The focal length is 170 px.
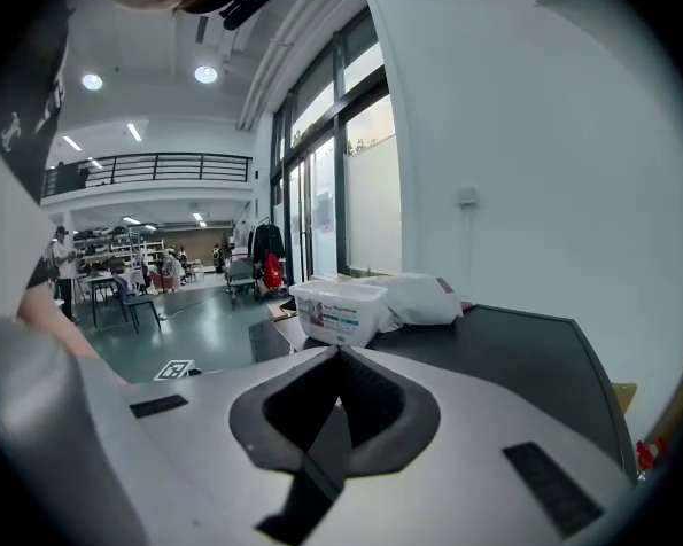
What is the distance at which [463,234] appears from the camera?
0.726m

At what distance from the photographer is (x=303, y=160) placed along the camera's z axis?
7.583 ft

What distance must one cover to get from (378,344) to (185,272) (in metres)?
6.942

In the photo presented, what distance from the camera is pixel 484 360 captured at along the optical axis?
0.206 meters

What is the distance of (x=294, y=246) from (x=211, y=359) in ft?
6.929

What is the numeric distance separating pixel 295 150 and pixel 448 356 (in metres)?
3.071

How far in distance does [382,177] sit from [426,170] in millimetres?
660

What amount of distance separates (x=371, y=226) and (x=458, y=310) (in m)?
1.384

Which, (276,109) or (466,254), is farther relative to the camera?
(276,109)

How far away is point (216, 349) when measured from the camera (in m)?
1.506

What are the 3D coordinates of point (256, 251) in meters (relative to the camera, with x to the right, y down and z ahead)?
(-1.450, -0.352, 2.775)

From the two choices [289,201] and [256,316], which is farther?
[289,201]

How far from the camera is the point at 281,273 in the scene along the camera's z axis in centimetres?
319.7

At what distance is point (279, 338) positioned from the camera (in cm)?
32.0

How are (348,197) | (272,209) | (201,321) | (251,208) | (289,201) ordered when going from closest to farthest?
1. (348,197)
2. (201,321)
3. (289,201)
4. (272,209)
5. (251,208)

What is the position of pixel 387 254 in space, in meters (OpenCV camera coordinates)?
(0.402, -0.164, 1.486)

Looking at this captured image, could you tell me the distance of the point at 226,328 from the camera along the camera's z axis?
1.936 m

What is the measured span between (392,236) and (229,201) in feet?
15.640

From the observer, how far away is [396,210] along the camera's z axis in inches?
52.74

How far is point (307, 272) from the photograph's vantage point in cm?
256.1

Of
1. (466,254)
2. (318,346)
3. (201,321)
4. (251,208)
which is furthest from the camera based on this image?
(251,208)

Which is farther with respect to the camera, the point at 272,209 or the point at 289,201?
the point at 272,209

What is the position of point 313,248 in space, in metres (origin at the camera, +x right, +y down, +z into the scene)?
(-0.385, -0.344, 2.387)
